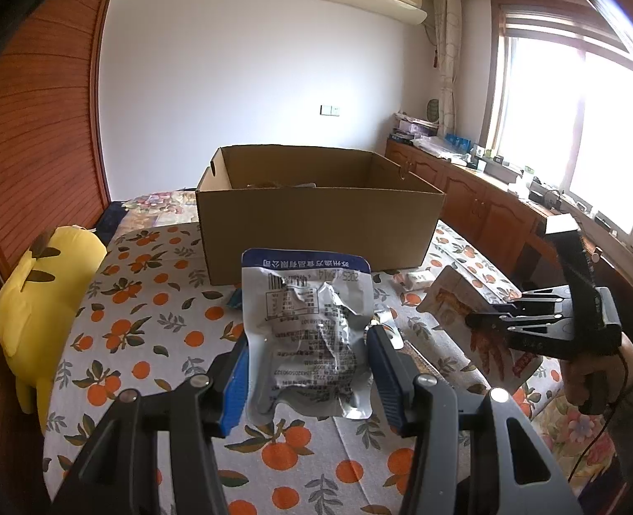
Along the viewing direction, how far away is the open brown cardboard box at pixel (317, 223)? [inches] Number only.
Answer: 11.0
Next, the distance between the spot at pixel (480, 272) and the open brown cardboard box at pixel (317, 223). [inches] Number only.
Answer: 12.3
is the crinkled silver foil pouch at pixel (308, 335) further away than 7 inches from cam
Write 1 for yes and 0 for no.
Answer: 0
